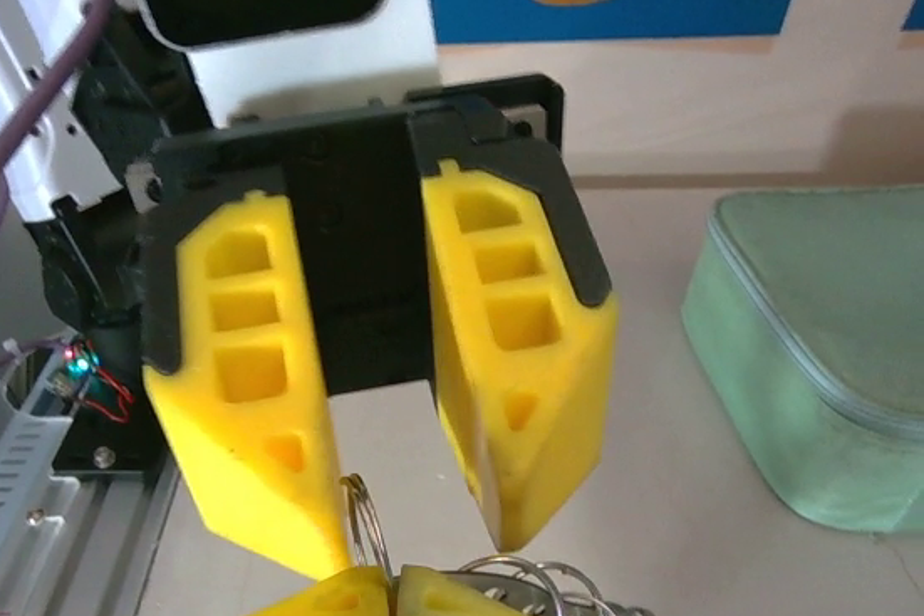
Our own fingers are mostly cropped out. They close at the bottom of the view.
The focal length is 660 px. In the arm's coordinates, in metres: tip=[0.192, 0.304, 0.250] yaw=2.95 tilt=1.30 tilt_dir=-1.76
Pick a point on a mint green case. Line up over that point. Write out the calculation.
Mint green case: pixel (802, 314)
Where the gripper would land: below the picture
Gap right in the picture ≈ 0.230 m
Gap up in the picture ≈ 0.246 m
Picture right, in the arm's axes = (cos(yaw), sin(yaw)) = (cos(2.95), sin(2.95)) = (-0.982, 0.190)
Picture up, in the arm's axes = (-sin(yaw), cos(yaw)) = (-0.190, -0.982)
Move = gap right × picture right + gap up × picture up = 0.230 × (-0.982, 0.190) + 0.246 × (-0.190, -0.982) = (-0.273, -0.198) m
Goal = tip + move = (0.192, 0.304) + (-0.273, -0.198) = (-0.081, 0.106) m
Length of the move = √((-0.273)² + (-0.198)²) = 0.337 m
Lined up to begin with (within 0.02 m)? 0.337 ≥ 0.02, so no
